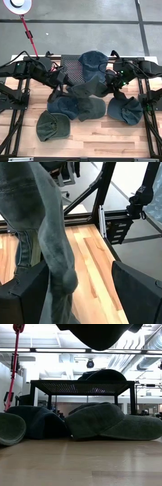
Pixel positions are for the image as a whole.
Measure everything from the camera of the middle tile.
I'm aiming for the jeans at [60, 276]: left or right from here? left
